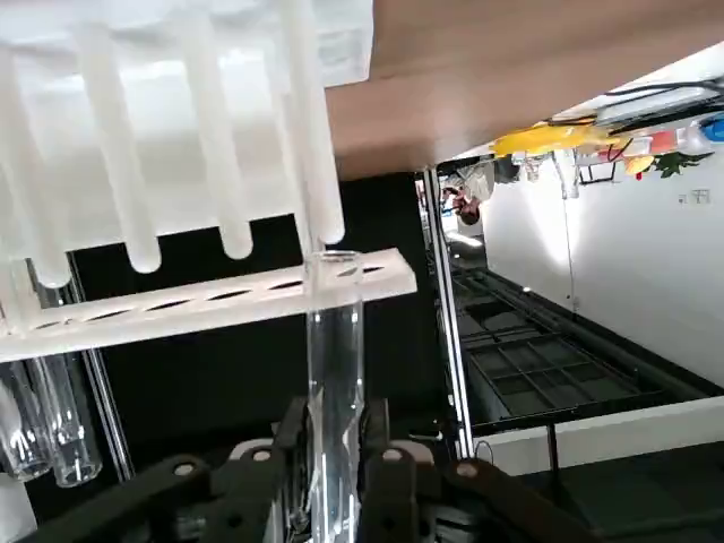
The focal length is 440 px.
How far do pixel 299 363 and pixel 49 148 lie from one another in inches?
52.24

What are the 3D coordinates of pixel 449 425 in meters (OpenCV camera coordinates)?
(0.285, 0.493, 1.457)

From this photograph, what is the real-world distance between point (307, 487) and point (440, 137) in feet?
1.78

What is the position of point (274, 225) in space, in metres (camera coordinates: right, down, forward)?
(-0.284, -0.165, 1.391)

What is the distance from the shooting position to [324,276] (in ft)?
0.45

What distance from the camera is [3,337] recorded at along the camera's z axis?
0.16 meters

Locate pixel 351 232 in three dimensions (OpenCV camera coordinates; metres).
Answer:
(-0.041, -0.145, 1.410)

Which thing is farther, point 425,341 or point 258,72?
point 425,341

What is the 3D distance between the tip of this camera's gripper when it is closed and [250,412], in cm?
140.2

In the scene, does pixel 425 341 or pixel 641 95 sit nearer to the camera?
pixel 641 95

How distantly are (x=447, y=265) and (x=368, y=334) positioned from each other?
0.34 metres

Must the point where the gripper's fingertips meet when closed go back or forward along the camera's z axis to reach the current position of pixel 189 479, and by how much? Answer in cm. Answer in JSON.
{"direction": "back", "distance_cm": 5.6}

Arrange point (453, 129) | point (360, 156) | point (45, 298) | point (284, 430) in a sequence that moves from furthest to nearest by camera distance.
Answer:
point (360, 156) > point (453, 129) > point (45, 298) > point (284, 430)

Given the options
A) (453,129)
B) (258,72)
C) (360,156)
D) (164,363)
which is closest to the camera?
(258,72)

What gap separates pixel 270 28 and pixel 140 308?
4.81 inches

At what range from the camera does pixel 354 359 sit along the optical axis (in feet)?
0.45

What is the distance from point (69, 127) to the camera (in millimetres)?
162

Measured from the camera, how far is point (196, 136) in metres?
0.17

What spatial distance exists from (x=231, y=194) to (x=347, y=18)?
6.5 cm

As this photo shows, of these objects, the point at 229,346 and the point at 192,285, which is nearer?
the point at 192,285

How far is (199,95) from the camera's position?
0.12m

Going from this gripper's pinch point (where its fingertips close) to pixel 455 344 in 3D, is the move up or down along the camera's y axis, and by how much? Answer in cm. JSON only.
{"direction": "down", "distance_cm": 16.5}

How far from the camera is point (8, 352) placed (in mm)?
147

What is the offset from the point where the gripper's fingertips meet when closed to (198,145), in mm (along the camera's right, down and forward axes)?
(-55, -102, 12)

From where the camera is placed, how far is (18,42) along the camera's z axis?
120 mm

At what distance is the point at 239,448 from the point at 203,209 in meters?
0.10

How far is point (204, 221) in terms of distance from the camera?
173 millimetres
